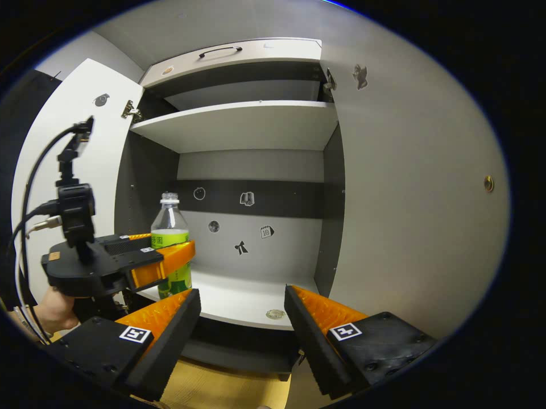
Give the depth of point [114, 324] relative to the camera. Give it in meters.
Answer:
about 0.047 m
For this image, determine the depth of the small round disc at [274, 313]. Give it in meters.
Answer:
about 0.294 m
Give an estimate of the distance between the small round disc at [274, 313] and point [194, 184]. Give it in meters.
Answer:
about 0.464 m
